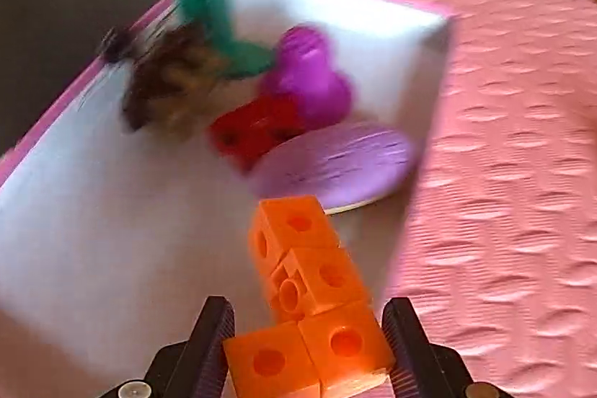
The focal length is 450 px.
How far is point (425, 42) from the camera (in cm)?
27.4
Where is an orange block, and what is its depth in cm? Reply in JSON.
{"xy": [274, 374], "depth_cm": 10.1}
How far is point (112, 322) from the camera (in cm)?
17.1
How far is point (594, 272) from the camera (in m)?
0.185
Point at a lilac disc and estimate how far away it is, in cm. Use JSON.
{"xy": [346, 163], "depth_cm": 18.8}
